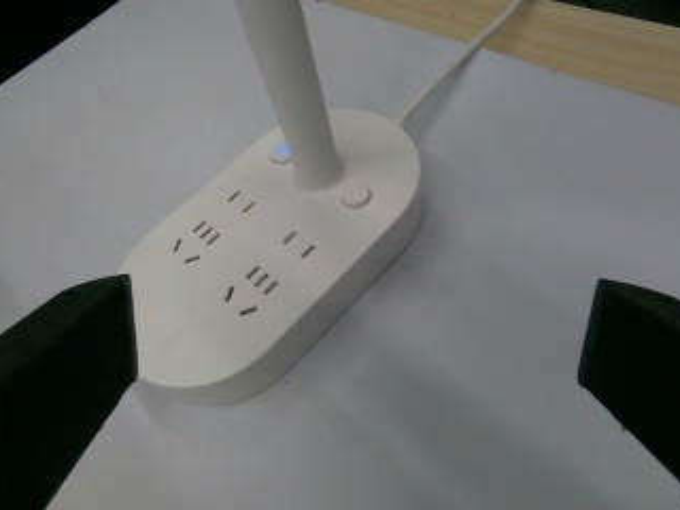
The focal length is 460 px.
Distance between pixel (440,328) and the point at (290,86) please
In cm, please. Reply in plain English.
The point at (290,86) lies at a distance from pixel (440,328) of about 12 cm.
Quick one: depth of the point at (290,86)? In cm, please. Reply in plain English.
The point at (290,86) is at a depth of 18 cm.
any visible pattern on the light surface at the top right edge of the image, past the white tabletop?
Yes, it has a light wood grain pattern.
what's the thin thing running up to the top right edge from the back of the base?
a white cable
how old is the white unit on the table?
can't tell from the photo
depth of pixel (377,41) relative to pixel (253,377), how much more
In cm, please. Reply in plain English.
Relative to the camera, pixel (377,41) is deeper than pixel (253,377) by 14 cm.
